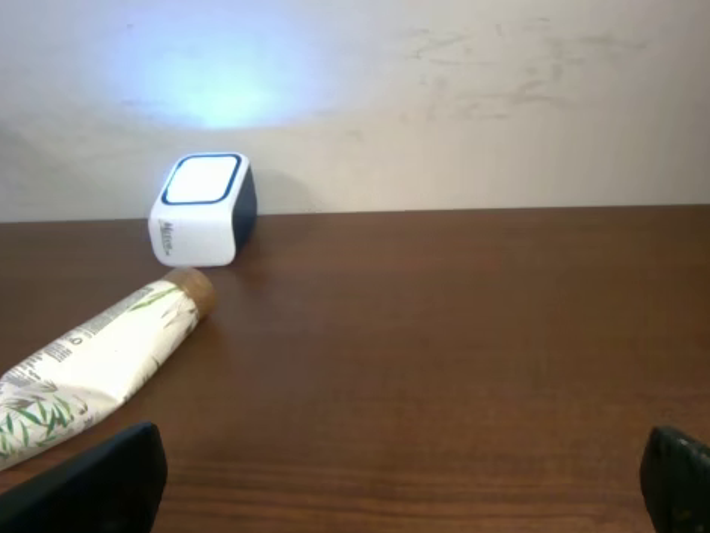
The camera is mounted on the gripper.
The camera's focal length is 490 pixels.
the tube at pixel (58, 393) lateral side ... Left
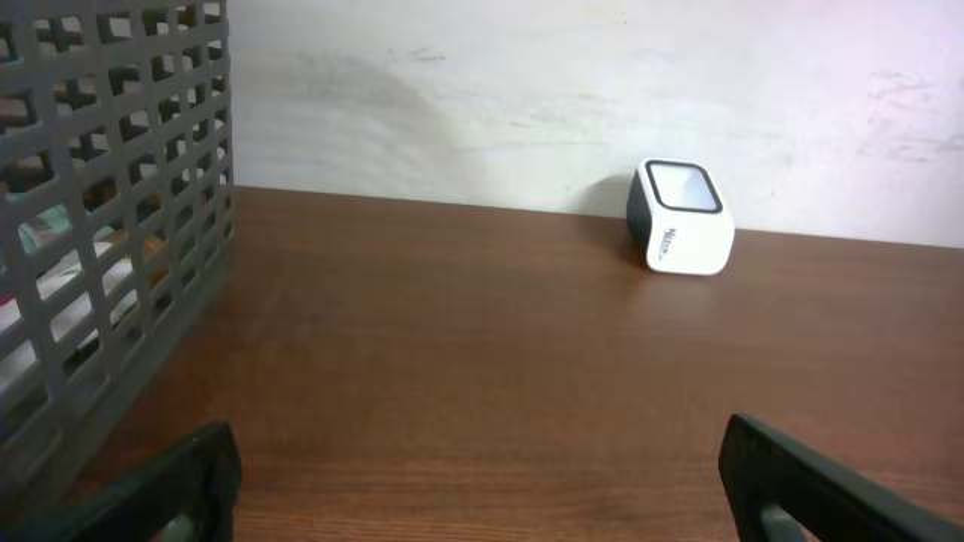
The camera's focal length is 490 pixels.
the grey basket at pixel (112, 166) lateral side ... Left
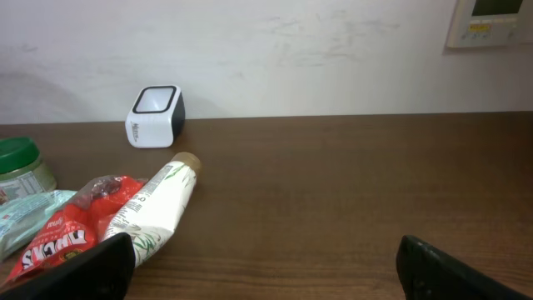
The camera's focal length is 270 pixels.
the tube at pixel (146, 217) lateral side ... Left
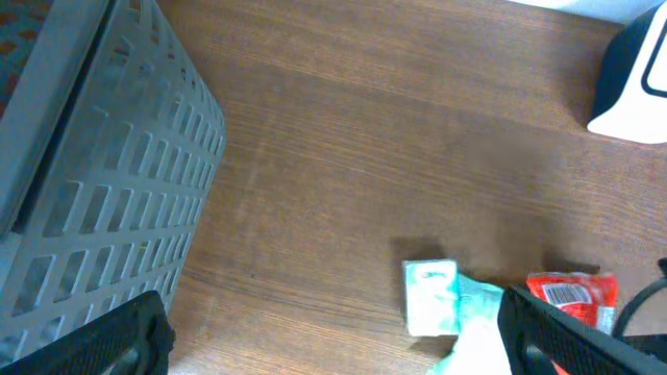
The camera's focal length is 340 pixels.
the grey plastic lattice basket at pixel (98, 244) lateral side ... Left
